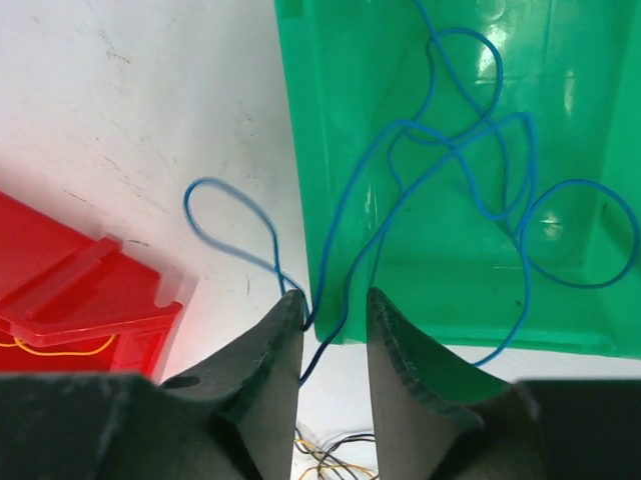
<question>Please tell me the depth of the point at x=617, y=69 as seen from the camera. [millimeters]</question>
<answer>Looks like 159 millimeters.</answer>
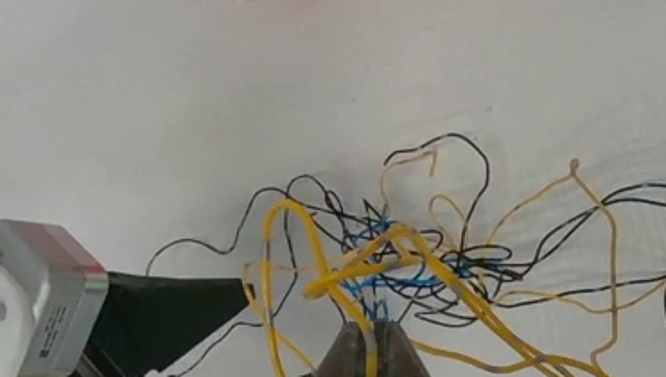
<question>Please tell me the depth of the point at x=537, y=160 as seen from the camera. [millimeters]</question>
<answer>Looks like 375 millimeters.</answer>
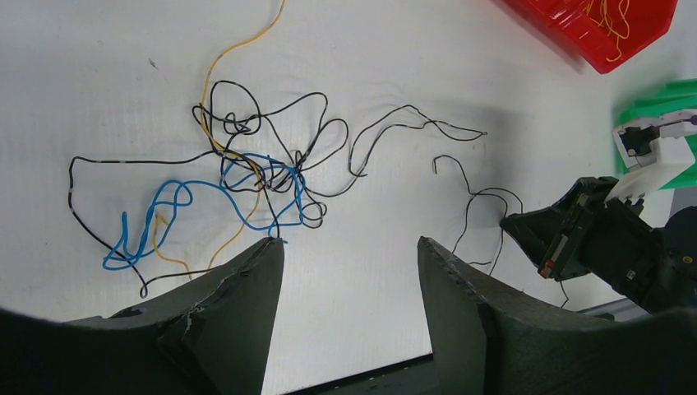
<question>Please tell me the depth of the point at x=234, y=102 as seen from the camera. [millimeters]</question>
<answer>Looks like 257 millimeters.</answer>
